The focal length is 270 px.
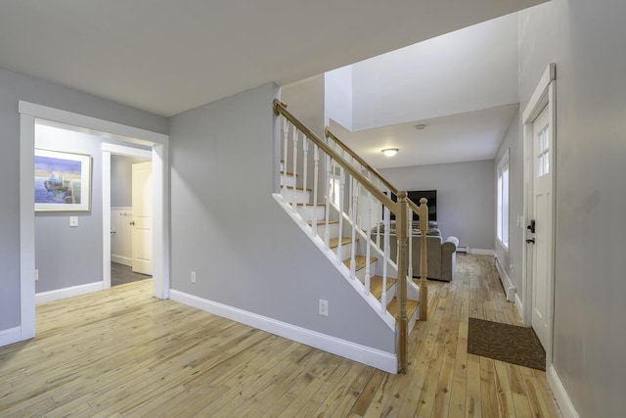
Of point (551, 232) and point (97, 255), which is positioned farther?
point (97, 255)

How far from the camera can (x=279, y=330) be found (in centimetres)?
234

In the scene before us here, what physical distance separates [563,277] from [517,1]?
1.56m

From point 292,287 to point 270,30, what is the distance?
1884 mm

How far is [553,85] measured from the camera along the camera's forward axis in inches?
68.4

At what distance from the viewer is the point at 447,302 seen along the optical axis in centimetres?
315

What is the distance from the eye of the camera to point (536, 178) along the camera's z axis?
7.89ft

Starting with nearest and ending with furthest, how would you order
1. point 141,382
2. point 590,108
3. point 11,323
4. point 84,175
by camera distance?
point 590,108, point 141,382, point 11,323, point 84,175

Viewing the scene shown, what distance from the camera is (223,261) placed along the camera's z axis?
272 cm

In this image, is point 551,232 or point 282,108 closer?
point 551,232

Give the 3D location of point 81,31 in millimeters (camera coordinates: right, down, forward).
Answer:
(-1467, -1122, 1698)

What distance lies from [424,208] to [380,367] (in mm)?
1525

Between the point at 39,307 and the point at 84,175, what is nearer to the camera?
the point at 39,307

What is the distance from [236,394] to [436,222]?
670 cm

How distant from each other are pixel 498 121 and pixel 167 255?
14.9 feet

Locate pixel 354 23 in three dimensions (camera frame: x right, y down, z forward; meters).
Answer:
(0.25, -1.13, 1.62)

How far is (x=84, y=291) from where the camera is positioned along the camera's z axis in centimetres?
347

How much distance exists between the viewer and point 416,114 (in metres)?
3.41

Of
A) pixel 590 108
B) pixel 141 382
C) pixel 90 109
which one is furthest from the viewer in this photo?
pixel 90 109

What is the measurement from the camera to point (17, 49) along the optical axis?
6.16 ft

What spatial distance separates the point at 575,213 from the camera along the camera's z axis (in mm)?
1406

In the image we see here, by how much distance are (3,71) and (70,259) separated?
2.21 meters

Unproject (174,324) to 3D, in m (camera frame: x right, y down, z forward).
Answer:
(-1.32, 1.10, 2.56)
